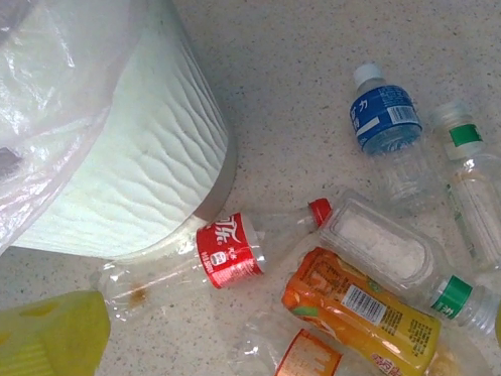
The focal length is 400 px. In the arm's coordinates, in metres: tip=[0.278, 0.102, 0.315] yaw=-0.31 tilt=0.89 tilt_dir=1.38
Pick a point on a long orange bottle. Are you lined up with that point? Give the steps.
Long orange bottle: pixel (364, 310)
Spot straight below the gripper: (342, 331)
Error right in the picture: about 0.018 m
Error up in the picture: about 0.015 m
Picture right, in the arm's axes = (cos(yaw), sin(yaw)) = (cos(-0.31), sin(-0.31)) = (0.952, -0.305)
Picture up, in the arm's axes = (-sin(yaw), cos(yaw)) = (0.305, 0.952)
Move = error right * picture right + error up * picture up = 0.018 * (0.952, -0.305) + 0.015 * (0.305, 0.952) = (0.022, 0.009) m
Goal = tip + move = (0.278, 0.102) + (0.022, 0.009) = (0.300, 0.111) m
Length of the move = sqrt(0.022^2 + 0.009^2) = 0.024 m
Lined up (within 0.02 m)? 0.024 >= 0.02, so no
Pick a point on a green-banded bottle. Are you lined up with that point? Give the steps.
Green-banded bottle: pixel (480, 190)
Spot straight below the gripper: (342, 331)
Error right in the picture: about 0.126 m
Error up in the picture: about 0.114 m
Picture right, in the arm's axes = (cos(yaw), sin(yaw)) = (cos(-0.31), sin(-0.31)) = (0.952, -0.305)
Picture up, in the arm's axes = (-sin(yaw), cos(yaw)) = (0.305, 0.952)
Move = error right * picture right + error up * picture up = 0.126 * (0.952, -0.305) + 0.114 * (0.305, 0.952) = (0.155, 0.070) m
Goal = tip + move = (0.278, 0.102) + (0.155, 0.070) = (0.433, 0.172) m
Length of the move = sqrt(0.155^2 + 0.070^2) = 0.170 m
Lined up (within 0.02 m)? 0.170 >= 0.02, so no
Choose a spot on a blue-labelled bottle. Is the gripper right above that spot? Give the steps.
Blue-labelled bottle: pixel (386, 119)
Spot straight below the gripper: (342, 331)
Error right in the picture: about 0.051 m
Error up in the picture: about 0.184 m
Picture right, in the arm's axes = (cos(yaw), sin(yaw)) = (cos(-0.31), sin(-0.31)) = (0.952, -0.305)
Picture up, in the arm's axes = (-sin(yaw), cos(yaw)) = (0.305, 0.952)
Move = error right * picture right + error up * picture up = 0.051 * (0.952, -0.305) + 0.184 * (0.305, 0.952) = (0.105, 0.160) m
Goal = tip + move = (0.278, 0.102) + (0.105, 0.160) = (0.383, 0.262) m
Length of the move = sqrt(0.105^2 + 0.160^2) = 0.191 m
Lined up (within 0.02 m)? 0.191 >= 0.02, so no
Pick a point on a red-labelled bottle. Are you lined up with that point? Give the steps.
Red-labelled bottle: pixel (231, 250)
Spot straight below the gripper: (342, 331)
Error right in the picture: about -0.094 m
Error up in the picture: about 0.068 m
Picture right, in the arm's axes = (cos(yaw), sin(yaw)) = (cos(-0.31), sin(-0.31)) = (0.952, -0.305)
Picture up, in the arm's axes = (-sin(yaw), cos(yaw)) = (0.305, 0.952)
Move = error right * picture right + error up * picture up = -0.094 * (0.952, -0.305) + 0.068 * (0.305, 0.952) = (-0.069, 0.093) m
Goal = tip + move = (0.278, 0.102) + (-0.069, 0.093) = (0.209, 0.195) m
Length of the move = sqrt((-0.069)^2 + 0.093^2) = 0.116 m
Lined up (within 0.02 m)? 0.116 >= 0.02, so no
